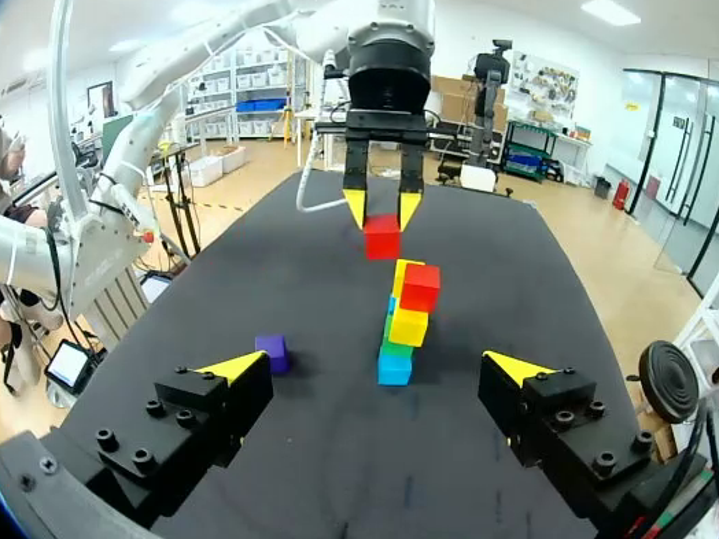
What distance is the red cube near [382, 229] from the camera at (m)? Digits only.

0.253

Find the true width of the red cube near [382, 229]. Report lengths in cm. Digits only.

3.0

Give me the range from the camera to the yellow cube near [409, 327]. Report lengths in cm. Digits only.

24.4

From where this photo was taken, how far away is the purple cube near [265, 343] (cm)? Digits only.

27.1

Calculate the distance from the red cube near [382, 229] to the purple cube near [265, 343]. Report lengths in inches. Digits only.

6.6

